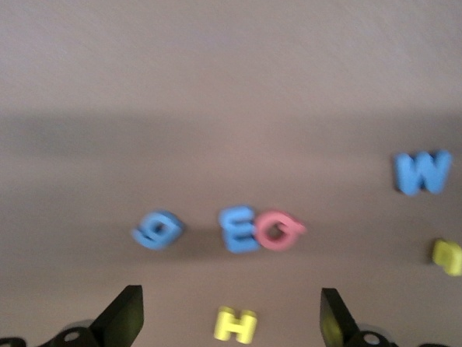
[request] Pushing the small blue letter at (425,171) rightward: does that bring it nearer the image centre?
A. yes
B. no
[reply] B
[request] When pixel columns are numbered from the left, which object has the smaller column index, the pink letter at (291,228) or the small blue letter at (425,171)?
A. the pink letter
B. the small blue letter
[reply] A
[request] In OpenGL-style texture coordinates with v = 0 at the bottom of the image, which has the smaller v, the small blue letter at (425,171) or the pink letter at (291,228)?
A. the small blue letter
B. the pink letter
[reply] B
